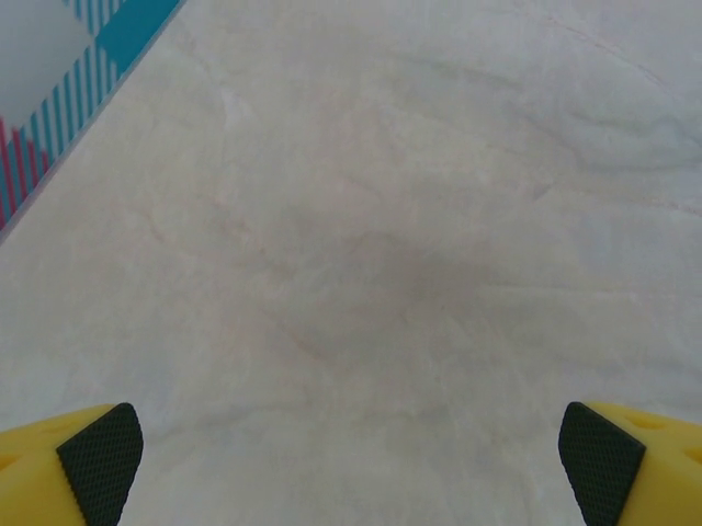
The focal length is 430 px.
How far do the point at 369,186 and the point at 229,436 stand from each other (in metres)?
0.133

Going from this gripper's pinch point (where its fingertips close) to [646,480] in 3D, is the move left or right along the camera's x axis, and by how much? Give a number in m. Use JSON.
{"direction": "right", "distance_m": 0.047}

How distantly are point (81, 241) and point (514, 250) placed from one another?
22.4 centimetres

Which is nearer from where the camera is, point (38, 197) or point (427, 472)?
point (427, 472)

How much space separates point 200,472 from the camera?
0.180m

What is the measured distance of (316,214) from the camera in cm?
21.6

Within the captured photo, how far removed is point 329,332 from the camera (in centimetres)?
19.3

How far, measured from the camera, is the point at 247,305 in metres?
0.204

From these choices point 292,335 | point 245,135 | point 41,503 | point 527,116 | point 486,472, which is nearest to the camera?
point 41,503

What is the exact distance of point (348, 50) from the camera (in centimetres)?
25.1

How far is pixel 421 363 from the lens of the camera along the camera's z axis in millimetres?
181

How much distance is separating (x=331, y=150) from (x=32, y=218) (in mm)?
177

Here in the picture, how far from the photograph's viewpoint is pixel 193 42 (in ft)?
0.906

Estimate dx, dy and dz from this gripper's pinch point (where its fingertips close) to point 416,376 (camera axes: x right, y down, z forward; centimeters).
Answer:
(2.9, 1.2, 8.7)

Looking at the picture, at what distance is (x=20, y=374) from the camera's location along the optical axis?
0.689ft

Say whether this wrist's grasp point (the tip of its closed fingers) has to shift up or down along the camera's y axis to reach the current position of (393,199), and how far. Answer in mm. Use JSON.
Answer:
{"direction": "up", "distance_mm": 67}

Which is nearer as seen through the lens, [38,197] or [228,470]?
[228,470]

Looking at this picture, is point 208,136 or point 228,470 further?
point 208,136

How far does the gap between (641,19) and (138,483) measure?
13.12 inches

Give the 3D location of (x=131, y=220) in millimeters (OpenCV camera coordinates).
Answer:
(-116, -24, 233)

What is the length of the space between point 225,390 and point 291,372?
3.1cm

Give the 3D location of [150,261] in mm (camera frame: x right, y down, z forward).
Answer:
(-100, -2, 222)

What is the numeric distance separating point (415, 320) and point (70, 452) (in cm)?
14.0

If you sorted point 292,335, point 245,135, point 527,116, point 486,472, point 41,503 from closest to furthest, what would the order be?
point 41,503, point 486,472, point 292,335, point 527,116, point 245,135

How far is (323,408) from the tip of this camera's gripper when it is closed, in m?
0.093

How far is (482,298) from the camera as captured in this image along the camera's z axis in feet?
0.614

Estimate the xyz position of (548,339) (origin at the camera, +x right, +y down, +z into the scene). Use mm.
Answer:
(84, 31, 176)
